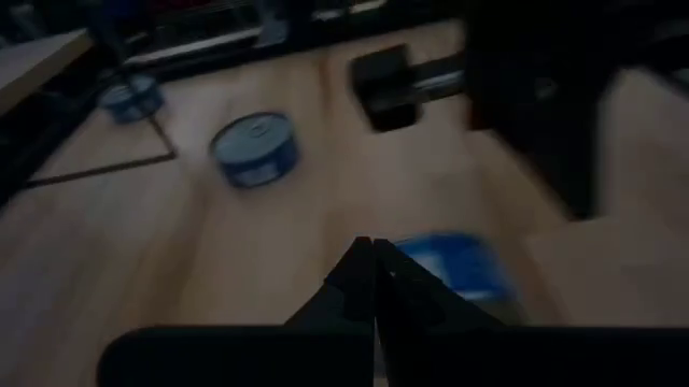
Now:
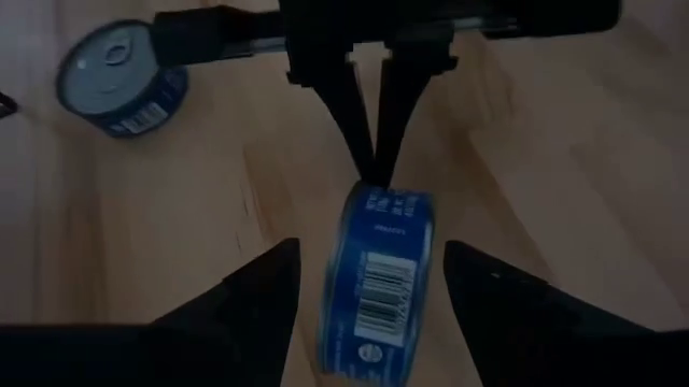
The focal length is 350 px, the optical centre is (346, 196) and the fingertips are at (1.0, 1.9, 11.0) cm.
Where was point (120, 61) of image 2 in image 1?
[257, 135]
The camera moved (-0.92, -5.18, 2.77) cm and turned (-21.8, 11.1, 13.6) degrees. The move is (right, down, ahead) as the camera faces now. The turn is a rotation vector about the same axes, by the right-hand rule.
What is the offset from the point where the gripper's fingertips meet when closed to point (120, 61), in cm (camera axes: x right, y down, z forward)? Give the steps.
Match in image 1: (257, 135)
Lens distortion: small
Corrected for the turn = (257, 135) rotated by (21.8, -11.1, -13.6) degrees = (126, 8)
Disparity in y = 8 - 61 = -53 px
Pixels from centre = 8 - 196 = -188 px
Depth = (focal length * move down - pixels from centre * move ahead) / disparity = (350 * (-5.18) - (-188) * 2.77) / (-53) = (-1813 - (-520.76)) / (-53) = -1292.24 / (-53) = 24.4 cm
Right of the camera: about -16.1 cm
Down from the camera: about -9.5 cm
From the fingertips = (right, down, depth) - fingertips = (-16.1, -9.5, 24.4) - (1.0, 1.9, 11.0) = (-17.1, -11.4, 13.4) cm
Between the fingers? no
